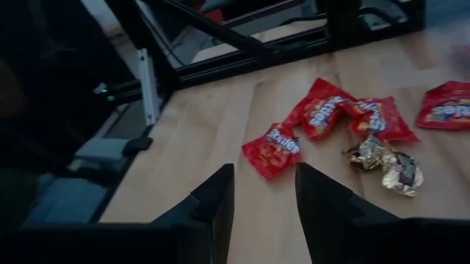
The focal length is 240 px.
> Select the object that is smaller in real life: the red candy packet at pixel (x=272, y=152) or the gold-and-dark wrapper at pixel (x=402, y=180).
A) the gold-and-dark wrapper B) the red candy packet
A) the gold-and-dark wrapper
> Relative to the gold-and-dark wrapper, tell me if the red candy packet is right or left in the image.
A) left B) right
A) left
